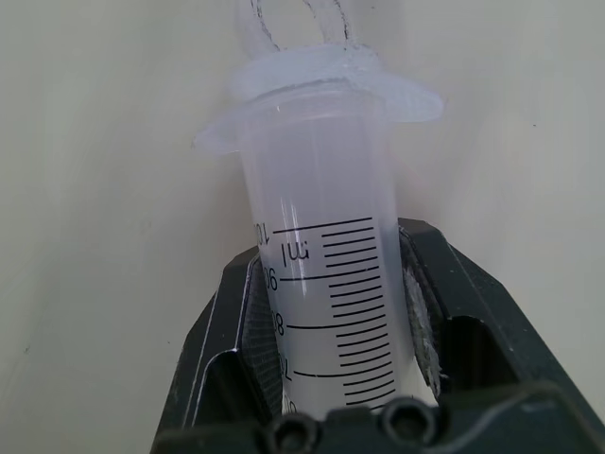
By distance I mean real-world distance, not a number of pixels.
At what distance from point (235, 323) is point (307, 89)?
48 millimetres

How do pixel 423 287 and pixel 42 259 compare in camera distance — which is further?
pixel 42 259

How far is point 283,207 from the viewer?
0.259 ft

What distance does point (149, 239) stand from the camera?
102 mm

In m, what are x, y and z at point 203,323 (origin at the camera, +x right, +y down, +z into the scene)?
(-0.018, 0.018, 0.070)

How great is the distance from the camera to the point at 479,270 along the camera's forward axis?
69 millimetres

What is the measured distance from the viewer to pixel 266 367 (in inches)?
2.88

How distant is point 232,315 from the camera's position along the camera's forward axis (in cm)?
7.0

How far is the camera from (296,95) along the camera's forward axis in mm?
76

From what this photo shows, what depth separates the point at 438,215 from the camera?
0.10m

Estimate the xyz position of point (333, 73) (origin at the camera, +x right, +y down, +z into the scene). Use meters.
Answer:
(0.007, -0.032, 0.078)

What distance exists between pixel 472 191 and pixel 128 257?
9.8 centimetres

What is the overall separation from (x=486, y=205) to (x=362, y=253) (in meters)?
0.05

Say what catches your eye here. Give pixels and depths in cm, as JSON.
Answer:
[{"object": "syringe", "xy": [321, 255], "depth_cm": 7.7}]

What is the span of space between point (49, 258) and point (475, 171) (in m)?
0.12

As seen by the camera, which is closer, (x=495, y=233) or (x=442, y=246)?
(x=442, y=246)

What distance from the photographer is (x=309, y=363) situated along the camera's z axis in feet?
0.26

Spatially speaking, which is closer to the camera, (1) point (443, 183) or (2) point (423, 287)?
(2) point (423, 287)
